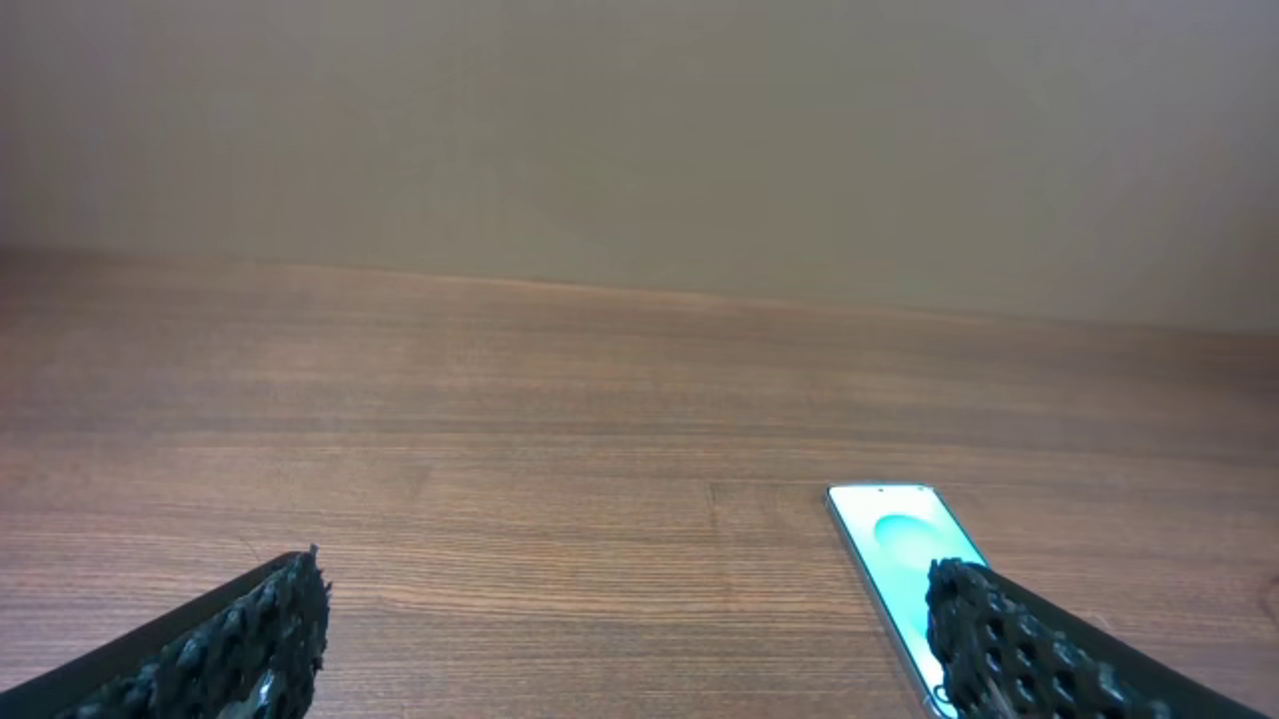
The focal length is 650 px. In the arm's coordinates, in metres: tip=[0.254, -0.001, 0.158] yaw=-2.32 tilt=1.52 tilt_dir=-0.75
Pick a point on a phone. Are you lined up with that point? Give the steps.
Phone: at (904, 532)
Going straight down, the gripper lands: below the image
Error right in the image ~ 0.162 m
Error up in the image ~ 0.199 m
Image right, in the arm's axes = (cos(yaw), sin(yaw)) = (cos(-2.32), sin(-2.32)) = (-0.681, -0.732)
Image up, in the arm's axes = (-sin(yaw), cos(yaw)) = (0.732, -0.681)
Move = error right * image right + error up * image up = 0.162 * (-0.681, -0.732) + 0.199 * (0.732, -0.681) = (0.035, -0.254) m
Target = tip + move = (0.254, -0.001) + (0.035, -0.254) = (0.289, -0.255) m
Length of the move = sqrt(0.035**2 + (-0.254)**2) = 0.256 m
Lined up (within 0.02 m)? 0.256 >= 0.02, so no
